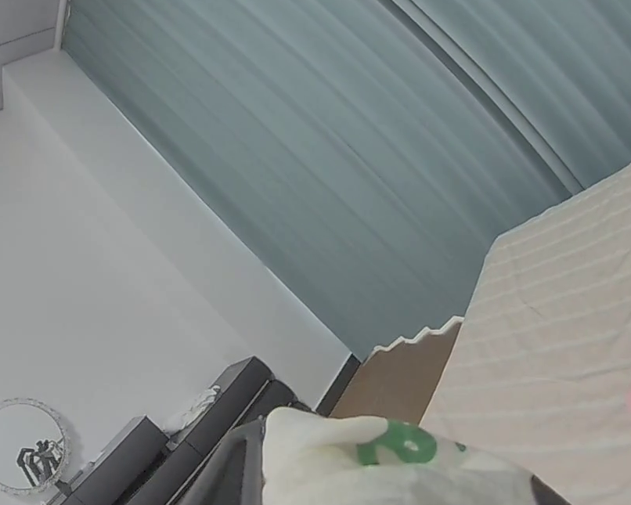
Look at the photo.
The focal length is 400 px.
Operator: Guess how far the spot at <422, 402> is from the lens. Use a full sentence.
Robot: Seen from the camera, the spot at <422, 402> lies at a depth of 174 centimeters.
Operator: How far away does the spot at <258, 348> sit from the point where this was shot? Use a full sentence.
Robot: The spot at <258, 348> lies at roughly 225 centimeters from the camera.
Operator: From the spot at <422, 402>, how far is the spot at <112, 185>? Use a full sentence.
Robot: From the spot at <422, 402> to the spot at <112, 185> it is 195 centimeters.
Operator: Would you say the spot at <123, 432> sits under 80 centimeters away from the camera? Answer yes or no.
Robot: no
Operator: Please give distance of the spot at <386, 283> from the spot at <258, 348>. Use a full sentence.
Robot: The spot at <386, 283> and the spot at <258, 348> are 80 centimeters apart.
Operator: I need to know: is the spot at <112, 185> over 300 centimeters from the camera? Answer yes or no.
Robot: no
